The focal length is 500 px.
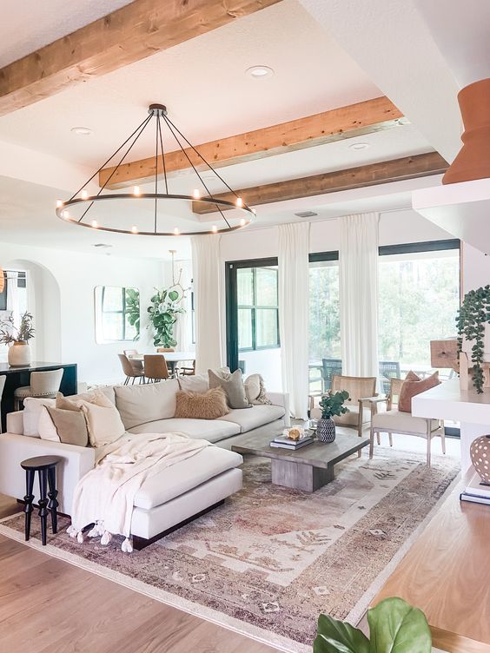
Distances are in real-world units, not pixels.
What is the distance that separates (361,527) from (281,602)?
1.09 meters

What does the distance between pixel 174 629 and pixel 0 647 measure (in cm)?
78

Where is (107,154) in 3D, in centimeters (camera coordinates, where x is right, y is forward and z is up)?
(-136, 491, 170)

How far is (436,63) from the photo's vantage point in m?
1.82

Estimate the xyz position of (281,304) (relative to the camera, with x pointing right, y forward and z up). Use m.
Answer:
(0.53, 7.30, 0.33)

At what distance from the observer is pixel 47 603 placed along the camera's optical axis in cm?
262

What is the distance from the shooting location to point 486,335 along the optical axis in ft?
9.11

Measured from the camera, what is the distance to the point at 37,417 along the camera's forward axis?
12.7ft

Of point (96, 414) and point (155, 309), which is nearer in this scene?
point (96, 414)

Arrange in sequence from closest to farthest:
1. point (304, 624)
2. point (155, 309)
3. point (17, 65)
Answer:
point (304, 624) < point (17, 65) < point (155, 309)

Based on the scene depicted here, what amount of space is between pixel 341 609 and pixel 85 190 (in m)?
4.59

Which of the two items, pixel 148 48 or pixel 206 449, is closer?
pixel 148 48

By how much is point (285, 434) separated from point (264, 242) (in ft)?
12.6

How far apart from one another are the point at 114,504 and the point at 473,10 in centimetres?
311

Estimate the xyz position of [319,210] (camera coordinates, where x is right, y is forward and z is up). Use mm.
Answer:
(948, 6336, 1480)

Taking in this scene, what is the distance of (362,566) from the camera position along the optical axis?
2.96 meters

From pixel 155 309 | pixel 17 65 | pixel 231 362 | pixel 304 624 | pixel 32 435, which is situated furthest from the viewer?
pixel 155 309

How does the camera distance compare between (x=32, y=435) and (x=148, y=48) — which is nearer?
(x=148, y=48)

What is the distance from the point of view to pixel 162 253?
10.2 meters

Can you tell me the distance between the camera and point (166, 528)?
324 centimetres

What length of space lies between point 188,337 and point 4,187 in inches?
276

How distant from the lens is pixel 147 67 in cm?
320

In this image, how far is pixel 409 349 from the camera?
6395 mm
